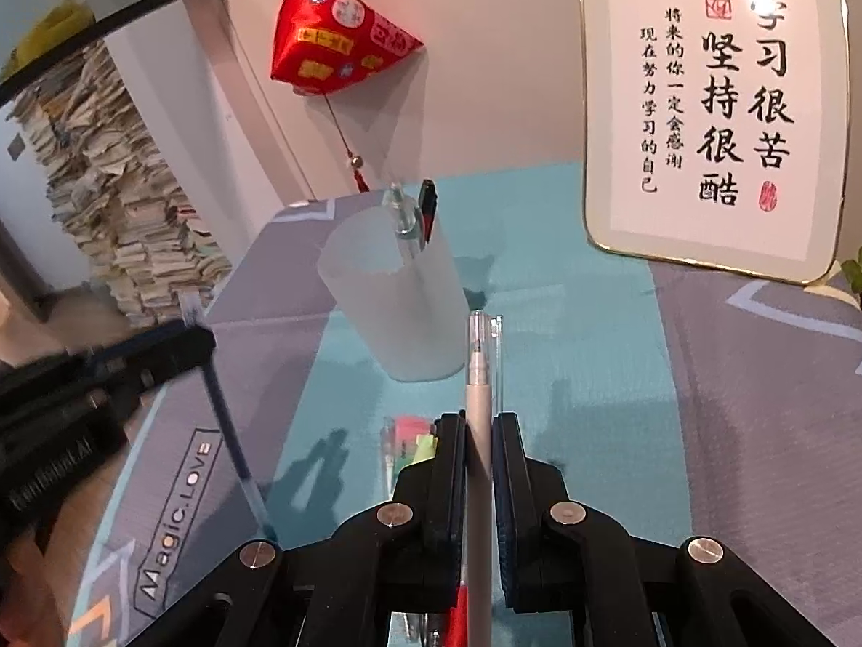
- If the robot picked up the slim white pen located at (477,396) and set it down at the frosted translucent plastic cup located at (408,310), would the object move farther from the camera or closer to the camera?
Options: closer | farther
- farther
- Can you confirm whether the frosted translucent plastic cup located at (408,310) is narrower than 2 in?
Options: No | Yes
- No
